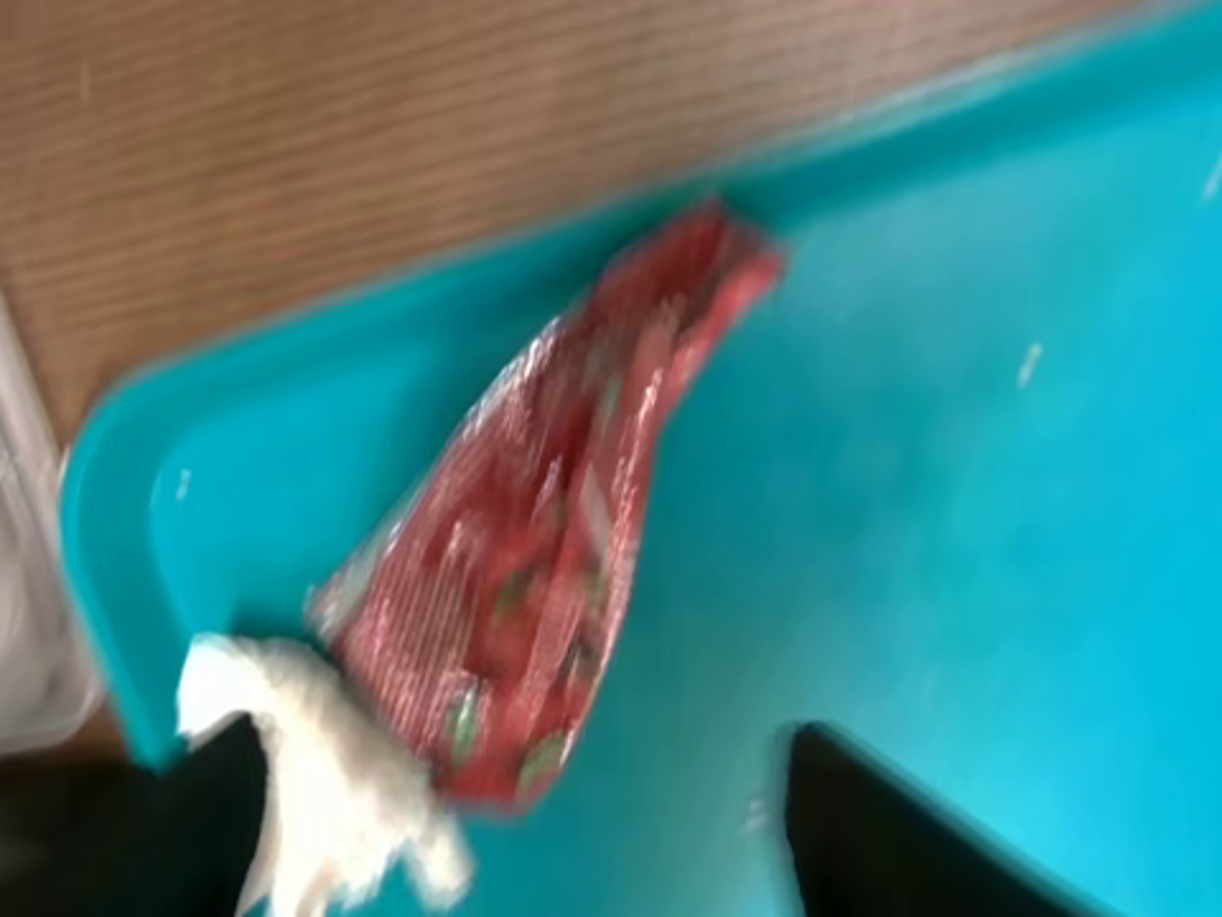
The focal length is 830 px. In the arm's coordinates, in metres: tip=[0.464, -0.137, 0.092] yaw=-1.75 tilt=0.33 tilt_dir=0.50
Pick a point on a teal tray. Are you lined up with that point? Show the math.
Teal tray: at (994, 551)
Spot straight below the gripper: (602, 557)
Offset right in the image ≈ 0.078 m
Offset up in the image ≈ 0.003 m
Image right, in the arm's axes = (cos(yaw), sin(yaw)) = (cos(-1.75), sin(-1.75)) = (-0.178, -0.984)
Image up, in the arm's axes = (-sin(yaw), cos(yaw)) = (0.984, -0.178)
Move = offset right × image right + offset up × image up = 0.078 × (-0.178, -0.984) + 0.003 × (0.984, -0.178) = (-0.011, -0.077) m
New position = tip + move = (0.464, -0.137) + (-0.011, -0.077) = (0.453, -0.214) m
Length of the move = √((-0.011)² + (-0.077)²) = 0.078 m
Lined up (within 0.02 m)? 0.078 ≥ 0.02, so no
